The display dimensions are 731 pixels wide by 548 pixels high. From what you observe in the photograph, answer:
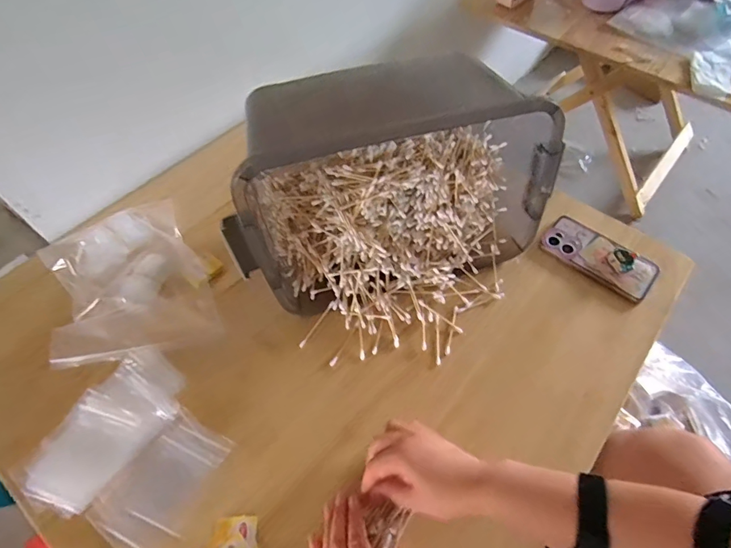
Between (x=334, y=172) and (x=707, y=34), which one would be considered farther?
(x=707, y=34)

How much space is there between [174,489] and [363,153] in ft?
1.446

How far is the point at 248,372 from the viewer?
56.9 cm

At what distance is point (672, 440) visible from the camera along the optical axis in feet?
1.427

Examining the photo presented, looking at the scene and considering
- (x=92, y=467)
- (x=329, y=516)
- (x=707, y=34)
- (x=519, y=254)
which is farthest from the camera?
(x=707, y=34)

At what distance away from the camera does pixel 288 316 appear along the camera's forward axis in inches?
23.49

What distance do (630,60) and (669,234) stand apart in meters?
0.782

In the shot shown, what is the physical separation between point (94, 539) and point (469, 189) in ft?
1.889

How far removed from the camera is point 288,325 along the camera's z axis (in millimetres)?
594

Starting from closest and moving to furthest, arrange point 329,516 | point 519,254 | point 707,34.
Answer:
point 329,516, point 519,254, point 707,34

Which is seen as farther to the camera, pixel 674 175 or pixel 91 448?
pixel 674 175

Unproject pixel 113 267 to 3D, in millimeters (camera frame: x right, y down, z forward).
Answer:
(-356, -10, 661)

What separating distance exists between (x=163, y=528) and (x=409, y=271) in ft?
1.296

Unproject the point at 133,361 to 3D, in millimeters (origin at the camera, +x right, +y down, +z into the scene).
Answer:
(-279, 106, 561)

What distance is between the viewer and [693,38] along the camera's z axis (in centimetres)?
96.6

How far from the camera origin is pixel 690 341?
1082mm

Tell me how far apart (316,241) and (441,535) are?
1.244ft

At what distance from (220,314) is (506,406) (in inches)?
15.37

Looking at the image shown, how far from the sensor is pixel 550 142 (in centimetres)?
47.8

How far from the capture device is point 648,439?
445mm

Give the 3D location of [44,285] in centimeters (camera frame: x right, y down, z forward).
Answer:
(-44.1, 1.6, 65.5)

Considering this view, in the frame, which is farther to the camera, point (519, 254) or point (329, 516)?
point (519, 254)

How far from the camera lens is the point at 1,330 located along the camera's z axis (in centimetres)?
60.5
